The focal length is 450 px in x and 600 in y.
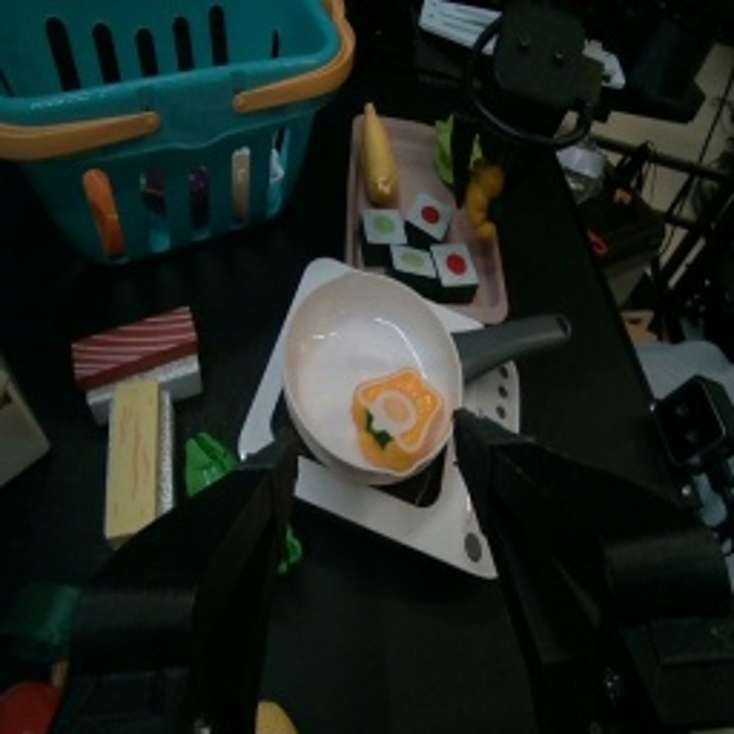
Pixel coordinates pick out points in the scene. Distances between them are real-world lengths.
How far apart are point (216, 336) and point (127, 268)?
92mm

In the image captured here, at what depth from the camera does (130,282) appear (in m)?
0.365

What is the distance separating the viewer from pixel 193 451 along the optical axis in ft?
0.925

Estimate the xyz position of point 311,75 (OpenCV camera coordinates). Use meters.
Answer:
(-0.040, -0.154, 0.312)

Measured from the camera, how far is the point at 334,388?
0.293 meters

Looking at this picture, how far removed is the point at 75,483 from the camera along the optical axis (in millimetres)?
288

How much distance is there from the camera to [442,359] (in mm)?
306

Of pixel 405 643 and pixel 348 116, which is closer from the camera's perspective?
pixel 405 643

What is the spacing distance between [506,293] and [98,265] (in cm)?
35.6

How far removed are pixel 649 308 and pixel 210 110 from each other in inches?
63.11

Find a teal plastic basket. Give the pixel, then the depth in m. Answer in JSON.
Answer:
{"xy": [170, 116], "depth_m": 0.275}

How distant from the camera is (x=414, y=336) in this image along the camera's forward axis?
32.1 centimetres

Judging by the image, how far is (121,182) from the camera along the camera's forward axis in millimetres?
303

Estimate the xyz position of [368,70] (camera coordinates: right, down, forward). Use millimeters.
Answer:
(0, -291, 578)

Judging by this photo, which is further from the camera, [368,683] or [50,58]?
[50,58]

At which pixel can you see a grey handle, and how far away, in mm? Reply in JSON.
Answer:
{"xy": [517, 345], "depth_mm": 319}

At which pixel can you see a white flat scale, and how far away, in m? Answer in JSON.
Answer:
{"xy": [431, 503], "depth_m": 0.283}

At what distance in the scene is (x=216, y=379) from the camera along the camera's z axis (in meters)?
0.339

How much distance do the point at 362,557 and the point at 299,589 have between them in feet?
0.143

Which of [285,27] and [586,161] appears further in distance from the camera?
[586,161]
